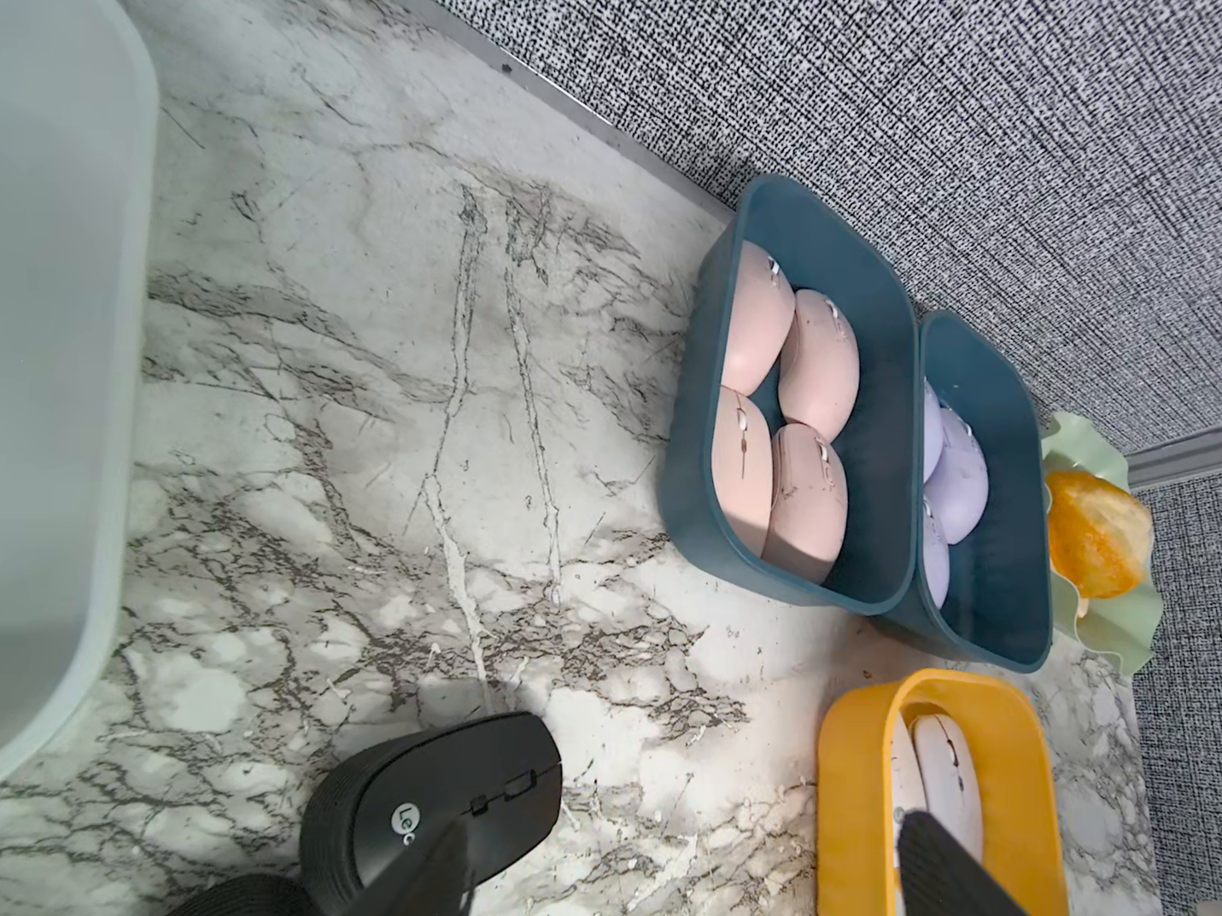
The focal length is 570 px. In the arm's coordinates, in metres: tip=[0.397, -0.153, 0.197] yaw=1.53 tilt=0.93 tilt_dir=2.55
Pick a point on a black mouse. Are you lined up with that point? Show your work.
Black mouse: pixel (481, 769)
Spot straight below the gripper: (438, 757)
Error right in the picture ≈ 0.017 m
Error up in the picture ≈ -0.005 m
Picture right, in the arm's axes = (cos(yaw), sin(yaw)) = (cos(1.53), sin(1.53)) = (0.041, 0.999)
Picture up, in the arm's axes = (-sin(yaw), cos(yaw)) = (-0.999, 0.041)
Move = error right · picture right + error up · picture up = 0.017 · (0.041, 0.999) + (-0.005) · (-0.999, 0.041) = (0.006, 0.017) m
Target = tip + move = (0.397, -0.153) + (0.006, 0.017) = (0.403, -0.136) m
Distance to move = √(0.006² + 0.017²) = 0.018 m
Lined up (within 0.02 m)? 0.018 < 0.02, so yes
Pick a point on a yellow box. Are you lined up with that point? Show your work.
Yellow box: pixel (993, 712)
Spot straight below the gripper: (438, 757)
Error right in the picture ≈ 0.351 m
Error up in the picture ≈ 0.009 m
Picture right, in the arm's axes = (cos(yaw), sin(yaw)) = (cos(1.53), sin(1.53)) = (0.041, 0.999)
Picture up, in the arm's axes = (-sin(yaw), cos(yaw)) = (-0.999, 0.041)
Move = error right · picture right + error up · picture up = 0.351 · (0.041, 0.999) + 0.009 · (-0.999, 0.041) = (0.005, 0.351) m
Target = tip + move = (0.397, -0.153) + (0.005, 0.351) = (0.402, 0.198) m
Distance to move = √(0.005² + 0.351²) = 0.351 m
Lined up (within 0.02 m)? 0.351 ≥ 0.02, so no
